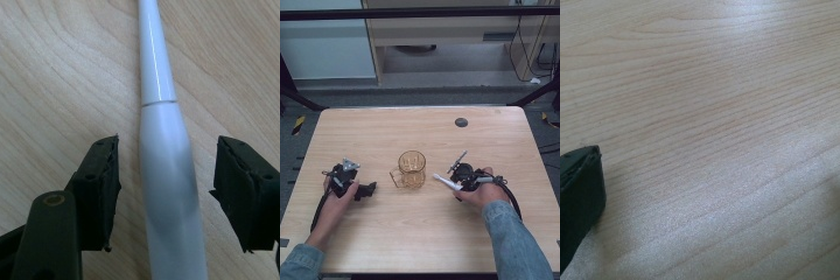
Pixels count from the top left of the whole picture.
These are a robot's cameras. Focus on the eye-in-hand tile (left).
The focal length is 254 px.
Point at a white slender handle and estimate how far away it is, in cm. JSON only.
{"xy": [165, 169], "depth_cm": 9.3}
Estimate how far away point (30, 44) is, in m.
0.117
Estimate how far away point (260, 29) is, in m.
0.132
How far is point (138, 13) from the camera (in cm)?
12.1
